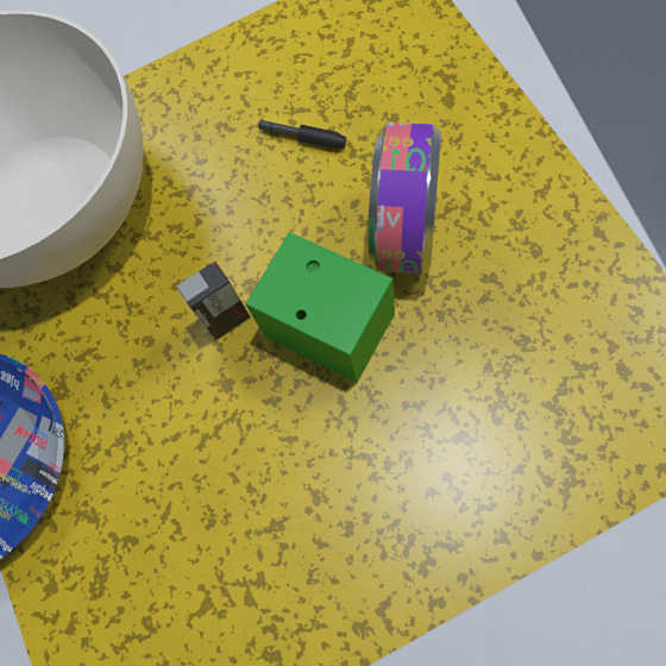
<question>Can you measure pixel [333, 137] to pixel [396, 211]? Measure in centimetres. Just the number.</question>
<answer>12.0</answer>
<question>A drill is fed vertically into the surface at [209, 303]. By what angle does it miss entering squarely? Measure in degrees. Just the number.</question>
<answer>89</answer>
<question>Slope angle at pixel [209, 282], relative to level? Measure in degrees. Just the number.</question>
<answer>0</answer>
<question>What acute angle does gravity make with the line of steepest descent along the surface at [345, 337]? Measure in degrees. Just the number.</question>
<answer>90</answer>
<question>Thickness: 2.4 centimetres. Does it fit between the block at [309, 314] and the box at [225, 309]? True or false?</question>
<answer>false</answer>
